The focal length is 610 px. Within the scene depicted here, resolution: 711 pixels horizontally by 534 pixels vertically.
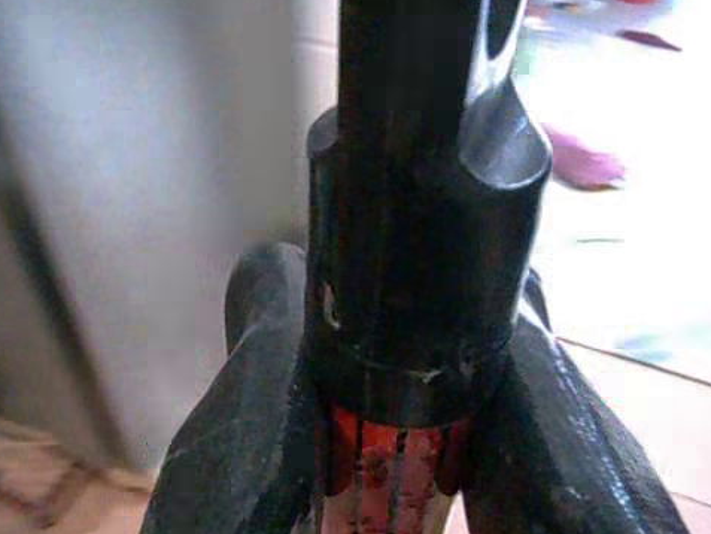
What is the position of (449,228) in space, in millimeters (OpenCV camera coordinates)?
(8, -3, 55)

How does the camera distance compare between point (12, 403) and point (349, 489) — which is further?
point (12, 403)

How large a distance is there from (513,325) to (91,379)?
2.490ft

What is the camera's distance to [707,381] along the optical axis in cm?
117.5

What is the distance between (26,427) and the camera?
0.872m

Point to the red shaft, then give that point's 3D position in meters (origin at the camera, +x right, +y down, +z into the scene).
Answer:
(385, 516), at (0.004, 0.033, 0.081)

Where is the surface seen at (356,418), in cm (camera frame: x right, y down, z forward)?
(0.0, 1.7, 6.9)

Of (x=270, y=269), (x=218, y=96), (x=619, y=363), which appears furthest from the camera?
(x=619, y=363)

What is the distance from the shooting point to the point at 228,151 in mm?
853

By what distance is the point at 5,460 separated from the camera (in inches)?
33.36

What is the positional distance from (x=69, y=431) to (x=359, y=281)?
2.964 feet

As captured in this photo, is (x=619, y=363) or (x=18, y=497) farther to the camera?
(x=619, y=363)

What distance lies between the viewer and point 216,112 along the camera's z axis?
804 mm

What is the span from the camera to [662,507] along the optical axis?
0.057m

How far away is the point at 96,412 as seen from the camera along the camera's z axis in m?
0.774

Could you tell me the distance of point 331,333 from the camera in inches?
2.55

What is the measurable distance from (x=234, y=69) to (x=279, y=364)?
2.687ft

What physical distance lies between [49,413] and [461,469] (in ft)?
2.887
